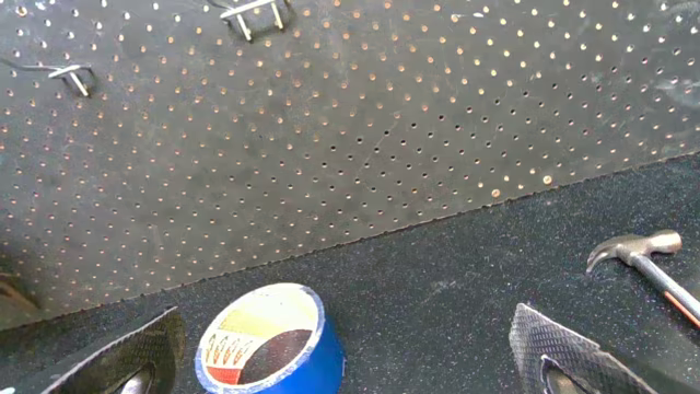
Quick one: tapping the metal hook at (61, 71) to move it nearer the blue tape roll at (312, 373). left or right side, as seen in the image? Left.
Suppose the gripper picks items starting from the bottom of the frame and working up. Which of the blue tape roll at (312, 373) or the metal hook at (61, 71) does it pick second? The metal hook.
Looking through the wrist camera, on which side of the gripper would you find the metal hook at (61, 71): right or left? Left.
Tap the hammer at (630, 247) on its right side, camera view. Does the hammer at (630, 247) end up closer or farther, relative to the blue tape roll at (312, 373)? Closer.
